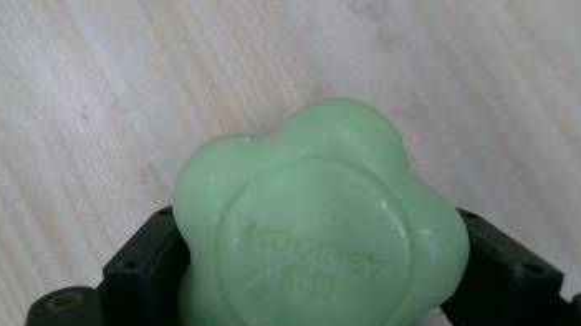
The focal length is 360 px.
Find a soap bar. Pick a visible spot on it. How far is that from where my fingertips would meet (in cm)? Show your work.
Where the fingertips would meet: pixel (304, 219), depth ≈ 11.2 cm
Soap bar: pixel (328, 242), depth ≈ 6.6 cm
Ahead = object depth − fingertip depth = 6.6 − 11.2 = -4.6 cm
Right of the fingertips ≈ 0.1 cm
Down from the fingertips ≈ 0.2 cm
Distance = √(ahead² + right² + down²) = √((-4.6)² + 0.1² + 0.2²) = 4.6 cm
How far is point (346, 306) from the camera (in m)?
0.068
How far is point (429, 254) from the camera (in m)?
0.067
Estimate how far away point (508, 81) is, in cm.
10.8
